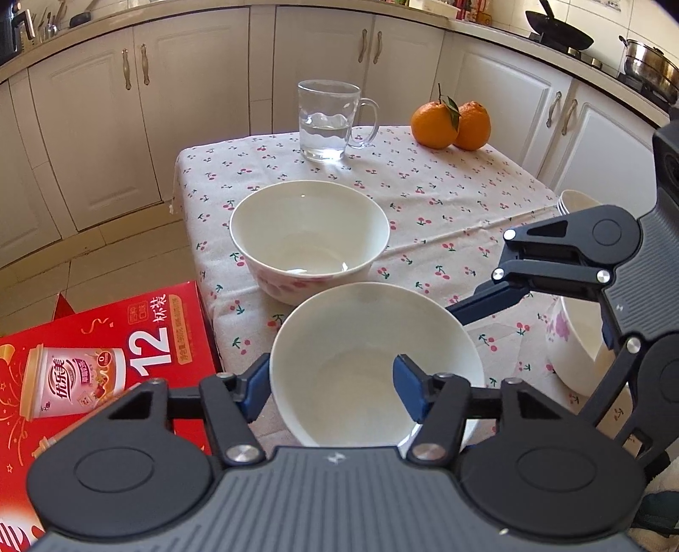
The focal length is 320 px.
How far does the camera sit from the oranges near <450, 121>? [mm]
426 mm from the camera.
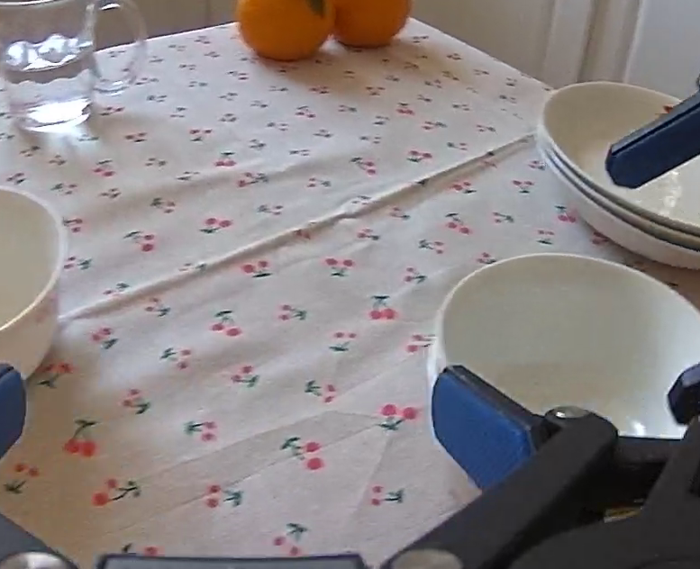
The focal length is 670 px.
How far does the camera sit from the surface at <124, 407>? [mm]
260 mm from the camera.
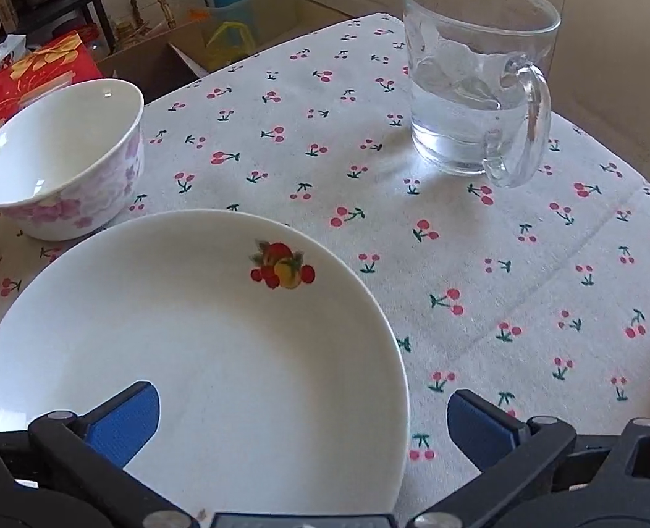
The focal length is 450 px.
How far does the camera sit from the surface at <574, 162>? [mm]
254 mm from the camera.
